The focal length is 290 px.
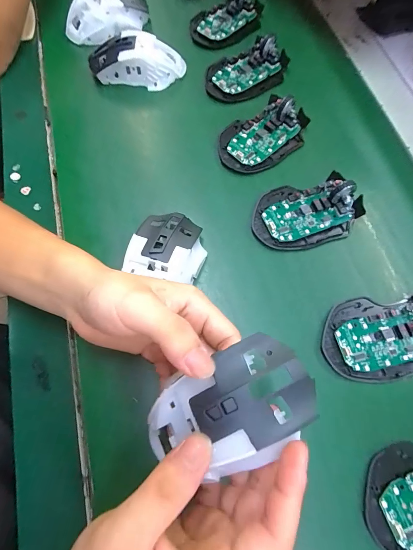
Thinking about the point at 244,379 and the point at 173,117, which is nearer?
the point at 244,379

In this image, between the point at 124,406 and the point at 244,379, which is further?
the point at 124,406

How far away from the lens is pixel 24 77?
1.251 ft

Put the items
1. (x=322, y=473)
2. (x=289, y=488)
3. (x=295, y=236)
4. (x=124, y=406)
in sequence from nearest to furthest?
(x=289, y=488)
(x=322, y=473)
(x=124, y=406)
(x=295, y=236)

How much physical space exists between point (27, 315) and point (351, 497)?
0.30 meters

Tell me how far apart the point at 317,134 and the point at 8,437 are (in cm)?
42.9

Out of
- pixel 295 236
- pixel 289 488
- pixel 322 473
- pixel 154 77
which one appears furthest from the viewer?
pixel 154 77

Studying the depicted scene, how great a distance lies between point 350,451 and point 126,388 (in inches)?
7.77

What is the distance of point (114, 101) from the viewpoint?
384 millimetres

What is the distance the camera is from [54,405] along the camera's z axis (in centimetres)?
23.7

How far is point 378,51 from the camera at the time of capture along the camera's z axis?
0.38m

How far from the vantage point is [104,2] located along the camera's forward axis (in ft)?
1.26

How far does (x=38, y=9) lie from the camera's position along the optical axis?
1.489 ft

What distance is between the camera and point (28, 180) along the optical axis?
0.32 meters

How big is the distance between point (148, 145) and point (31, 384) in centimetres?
29.9

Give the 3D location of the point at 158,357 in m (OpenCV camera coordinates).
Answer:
(-0.039, 0.068, 0.231)

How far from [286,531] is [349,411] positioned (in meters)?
0.13

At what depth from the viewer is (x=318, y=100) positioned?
347mm

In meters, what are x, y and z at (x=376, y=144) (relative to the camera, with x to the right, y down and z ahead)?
(0.190, -0.145, 0.325)

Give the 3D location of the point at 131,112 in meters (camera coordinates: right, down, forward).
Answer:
(-0.097, -0.212, 0.385)

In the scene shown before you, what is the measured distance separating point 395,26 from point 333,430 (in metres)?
0.51

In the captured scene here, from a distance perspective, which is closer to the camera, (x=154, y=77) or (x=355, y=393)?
(x=355, y=393)

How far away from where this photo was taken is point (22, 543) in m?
0.20
